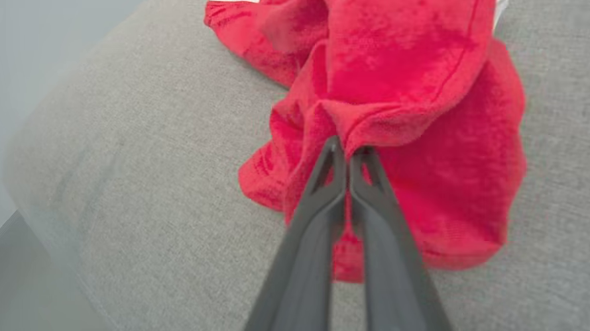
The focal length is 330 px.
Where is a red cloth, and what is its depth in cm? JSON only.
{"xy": [364, 32], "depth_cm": 11.5}
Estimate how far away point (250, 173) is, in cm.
19.9
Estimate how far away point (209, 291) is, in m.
0.201
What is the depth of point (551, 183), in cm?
16.2
